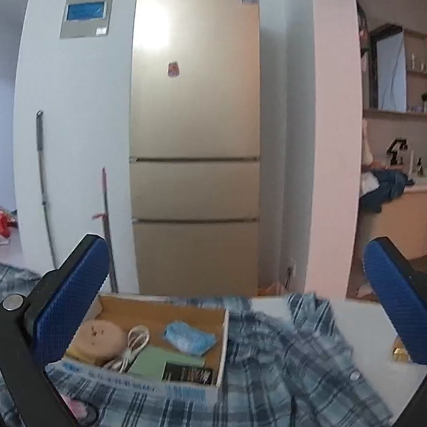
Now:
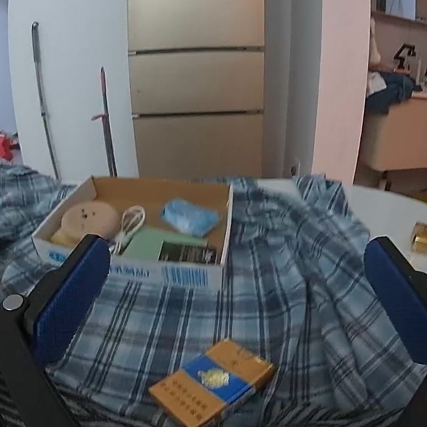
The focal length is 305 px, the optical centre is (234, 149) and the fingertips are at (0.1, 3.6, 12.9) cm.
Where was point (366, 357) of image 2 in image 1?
out of view
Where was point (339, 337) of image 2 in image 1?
out of view
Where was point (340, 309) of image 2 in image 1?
[320, 419]
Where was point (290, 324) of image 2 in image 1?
out of view
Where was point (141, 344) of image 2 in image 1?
out of view
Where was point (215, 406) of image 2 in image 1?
out of view
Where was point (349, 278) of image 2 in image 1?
[329, 393]
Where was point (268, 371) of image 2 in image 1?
out of view
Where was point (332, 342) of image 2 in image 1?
out of view
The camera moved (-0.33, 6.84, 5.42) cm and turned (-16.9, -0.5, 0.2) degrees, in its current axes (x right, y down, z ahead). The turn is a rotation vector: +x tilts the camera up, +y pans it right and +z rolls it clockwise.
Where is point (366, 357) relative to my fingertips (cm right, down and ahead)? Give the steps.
Same point in image 1: out of view, so can't triangulate
Depth ≈ 19.6 cm
Right of the camera ≈ 11.2 cm
Down from the camera ≈ 17.7 cm
Offset = (right, down, depth) − fingertips = (11.2, 17.7, 19.6) − (0.1, 3.6, 12.9) = (11.1, 14.1, 6.7) cm
Between the fingers? no
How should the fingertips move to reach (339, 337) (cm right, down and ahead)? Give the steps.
Same point in image 1: out of view, so can't triangulate
Depth ≈ 22.0 cm
Right of the camera ≈ 9.3 cm
Down from the camera ≈ 16.6 cm
Offset = (right, down, depth) − fingertips = (9.3, 16.6, 22.0) − (0.1, 3.6, 12.9) = (9.2, 13.0, 9.1) cm
Between the fingers? no
